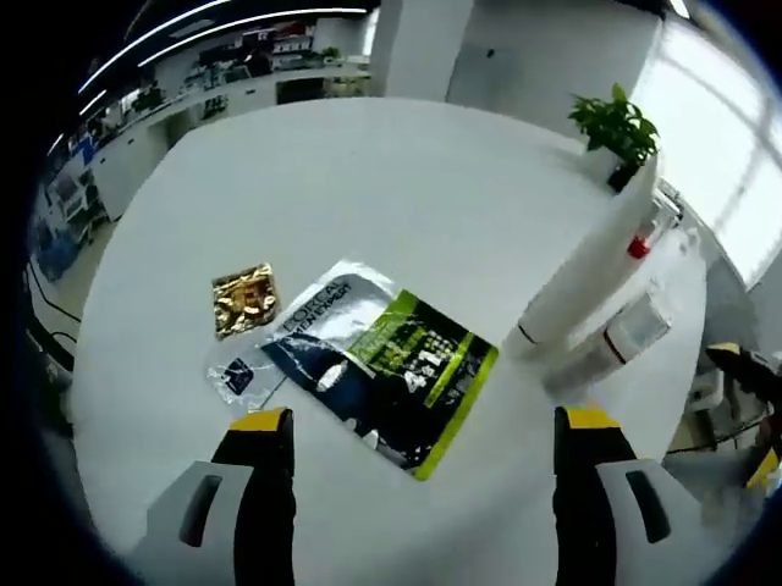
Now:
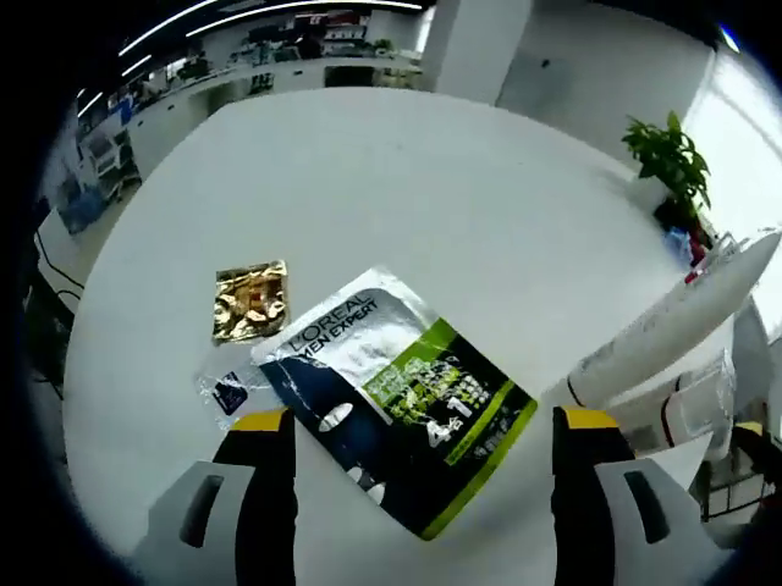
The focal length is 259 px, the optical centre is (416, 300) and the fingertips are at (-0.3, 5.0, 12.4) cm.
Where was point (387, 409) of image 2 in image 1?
[370, 365]
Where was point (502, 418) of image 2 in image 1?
[468, 363]
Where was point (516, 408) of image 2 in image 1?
[479, 354]
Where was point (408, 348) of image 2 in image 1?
[380, 316]
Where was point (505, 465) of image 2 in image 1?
[478, 405]
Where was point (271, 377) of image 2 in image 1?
[273, 355]
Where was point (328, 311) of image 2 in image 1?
[311, 297]
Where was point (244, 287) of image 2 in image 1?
[239, 289]
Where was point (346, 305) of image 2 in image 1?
[326, 290]
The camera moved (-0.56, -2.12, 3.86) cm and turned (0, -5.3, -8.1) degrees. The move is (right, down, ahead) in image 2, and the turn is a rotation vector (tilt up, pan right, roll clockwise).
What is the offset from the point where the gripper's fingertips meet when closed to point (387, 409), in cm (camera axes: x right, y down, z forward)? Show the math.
Same point in image 1: (370, 365)
Lens distortion: too large to triangulate
Depth by eye ≈ 14.2 cm
Right of the camera ≈ -1.7 cm
Down from the camera ≈ 6.4 cm
Offset = (right, down, depth) − fingertips = (-1.7, 6.4, 14.2) − (-0.3, 5.0, 12.4) = (-1.4, 1.4, 1.8) cm
Between the fingers? no
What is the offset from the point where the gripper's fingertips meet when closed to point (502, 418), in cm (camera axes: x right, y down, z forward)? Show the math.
Same point in image 1: (468, 363)
Lens distortion: too large to triangulate
Depth by eye ≈ 15.0 cm
Right of the camera ≈ 5.7 cm
Down from the camera ≈ 7.7 cm
Offset = (right, down, depth) − fingertips = (5.7, 7.7, 15.0) − (-0.3, 5.0, 12.4) = (6.0, 2.7, 2.6) cm
Between the fingers? no
